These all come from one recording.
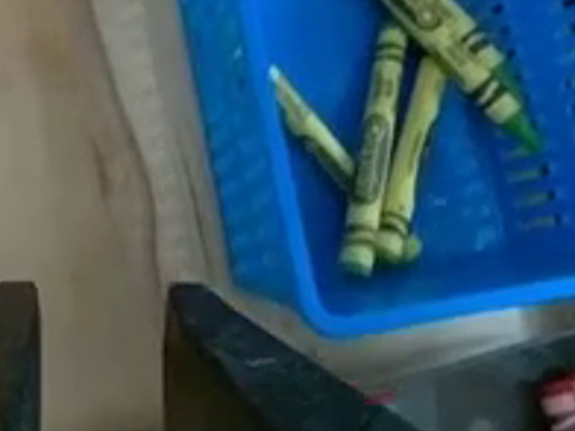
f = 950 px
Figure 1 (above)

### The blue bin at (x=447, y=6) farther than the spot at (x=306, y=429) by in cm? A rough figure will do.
22 centimetres.

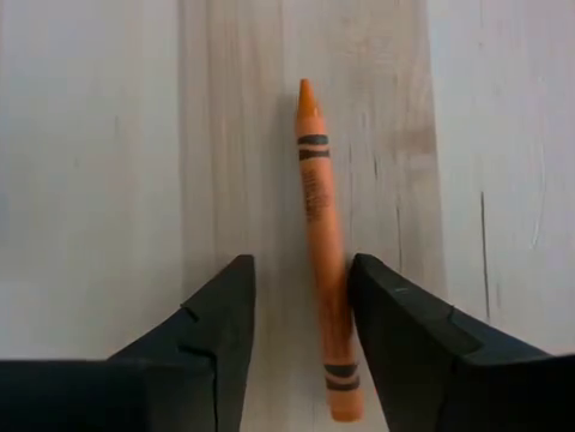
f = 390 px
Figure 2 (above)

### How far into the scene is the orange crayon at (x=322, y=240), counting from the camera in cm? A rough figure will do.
9 centimetres.

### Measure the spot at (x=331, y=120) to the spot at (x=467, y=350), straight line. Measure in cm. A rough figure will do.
6 centimetres.

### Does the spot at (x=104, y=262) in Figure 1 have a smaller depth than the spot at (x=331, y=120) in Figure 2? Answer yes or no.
No.

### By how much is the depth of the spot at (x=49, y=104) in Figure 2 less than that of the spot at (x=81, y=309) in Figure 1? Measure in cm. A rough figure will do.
14 centimetres.

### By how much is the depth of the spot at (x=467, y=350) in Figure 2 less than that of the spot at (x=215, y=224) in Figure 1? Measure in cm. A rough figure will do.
21 centimetres.

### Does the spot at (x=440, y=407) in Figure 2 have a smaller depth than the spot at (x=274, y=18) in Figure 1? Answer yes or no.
Yes.

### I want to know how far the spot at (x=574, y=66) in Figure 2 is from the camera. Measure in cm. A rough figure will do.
10 centimetres.

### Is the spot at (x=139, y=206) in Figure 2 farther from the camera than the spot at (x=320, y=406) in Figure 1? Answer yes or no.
Yes.

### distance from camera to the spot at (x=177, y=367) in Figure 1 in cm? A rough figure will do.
10 centimetres.

